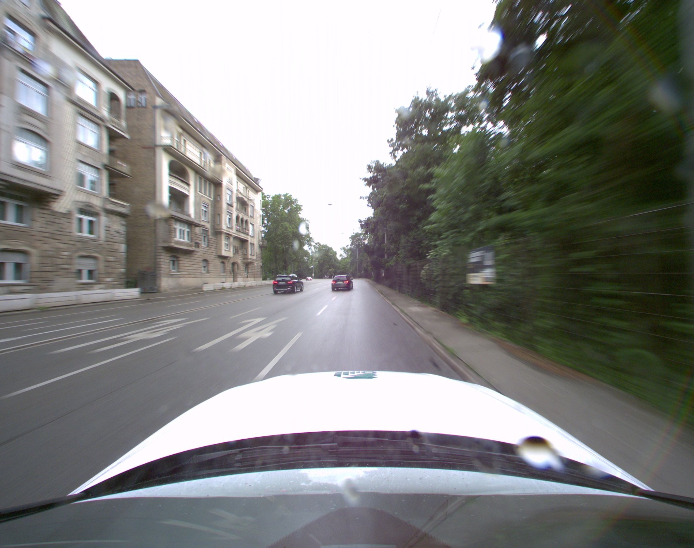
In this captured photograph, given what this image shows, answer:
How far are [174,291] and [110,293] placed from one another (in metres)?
10.1

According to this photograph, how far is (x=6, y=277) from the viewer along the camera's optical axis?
48.9 feet

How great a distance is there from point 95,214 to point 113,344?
817 inches

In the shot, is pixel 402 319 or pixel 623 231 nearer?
pixel 623 231

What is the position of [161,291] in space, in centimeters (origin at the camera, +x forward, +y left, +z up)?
(2579, 1893, -188)

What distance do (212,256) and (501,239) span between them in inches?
1451

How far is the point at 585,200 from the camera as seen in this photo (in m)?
3.96

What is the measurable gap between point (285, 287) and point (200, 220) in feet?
64.1

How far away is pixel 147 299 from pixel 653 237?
26297 mm

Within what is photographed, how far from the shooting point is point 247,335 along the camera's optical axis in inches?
260

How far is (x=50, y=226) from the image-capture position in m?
16.7

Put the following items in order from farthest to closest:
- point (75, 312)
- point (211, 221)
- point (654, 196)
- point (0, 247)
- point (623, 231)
point (211, 221) → point (0, 247) → point (75, 312) → point (654, 196) → point (623, 231)

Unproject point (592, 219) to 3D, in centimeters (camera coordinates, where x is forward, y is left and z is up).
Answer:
(342, -317, 69)

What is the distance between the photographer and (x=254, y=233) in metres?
46.8

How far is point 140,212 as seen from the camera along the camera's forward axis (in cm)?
2600

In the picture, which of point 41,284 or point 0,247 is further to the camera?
point 41,284

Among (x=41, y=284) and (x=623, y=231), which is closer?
(x=623, y=231)

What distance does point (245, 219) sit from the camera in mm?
42921

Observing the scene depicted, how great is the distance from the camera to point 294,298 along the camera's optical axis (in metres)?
16.9

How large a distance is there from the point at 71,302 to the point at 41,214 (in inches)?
239

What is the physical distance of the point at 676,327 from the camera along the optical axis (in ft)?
7.62

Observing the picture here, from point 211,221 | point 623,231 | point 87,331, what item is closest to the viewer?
point 623,231

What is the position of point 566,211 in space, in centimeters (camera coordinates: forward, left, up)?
(354, -293, 82)
